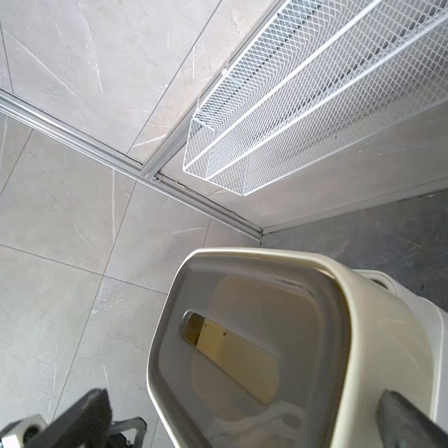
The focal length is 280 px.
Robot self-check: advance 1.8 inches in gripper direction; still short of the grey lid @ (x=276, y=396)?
no
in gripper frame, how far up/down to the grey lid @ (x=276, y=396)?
down 0.9 inches
